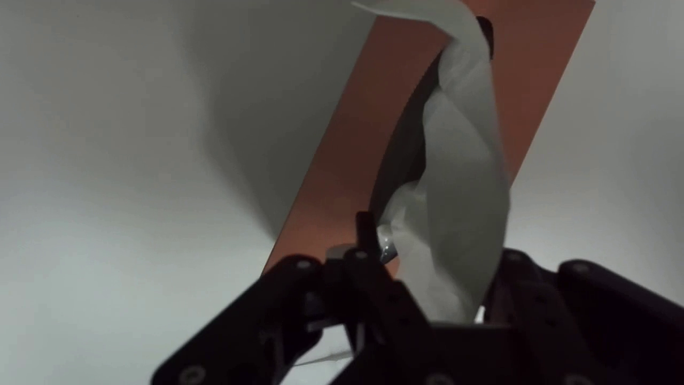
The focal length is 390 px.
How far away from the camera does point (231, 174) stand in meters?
0.35

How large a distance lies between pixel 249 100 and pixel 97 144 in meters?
0.14

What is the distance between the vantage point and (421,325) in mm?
87

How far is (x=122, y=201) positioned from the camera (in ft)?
1.15

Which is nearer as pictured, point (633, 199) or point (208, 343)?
point (208, 343)

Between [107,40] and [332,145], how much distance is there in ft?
0.84

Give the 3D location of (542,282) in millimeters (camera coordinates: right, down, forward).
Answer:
(55, 24, 109)

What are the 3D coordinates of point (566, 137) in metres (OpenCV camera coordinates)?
(0.201, -0.052, 0.356)

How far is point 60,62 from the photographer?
34.6 cm

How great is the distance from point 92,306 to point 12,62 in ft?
0.74

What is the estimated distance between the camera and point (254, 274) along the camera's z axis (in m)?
0.35

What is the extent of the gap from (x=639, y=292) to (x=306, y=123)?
284 mm

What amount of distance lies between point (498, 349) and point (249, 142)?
30.0cm

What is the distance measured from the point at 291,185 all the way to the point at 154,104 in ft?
0.46

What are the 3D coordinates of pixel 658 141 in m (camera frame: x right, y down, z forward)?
(0.286, -0.048, 0.358)

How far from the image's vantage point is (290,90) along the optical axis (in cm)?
35.0

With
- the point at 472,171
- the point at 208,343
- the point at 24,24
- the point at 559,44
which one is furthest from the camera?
the point at 24,24

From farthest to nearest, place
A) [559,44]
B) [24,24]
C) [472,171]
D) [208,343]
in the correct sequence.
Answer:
[24,24] > [559,44] > [472,171] > [208,343]

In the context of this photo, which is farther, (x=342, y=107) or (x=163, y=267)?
(x=163, y=267)

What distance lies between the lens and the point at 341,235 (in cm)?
23.3

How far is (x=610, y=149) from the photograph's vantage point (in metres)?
0.36

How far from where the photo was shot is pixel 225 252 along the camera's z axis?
0.35 m
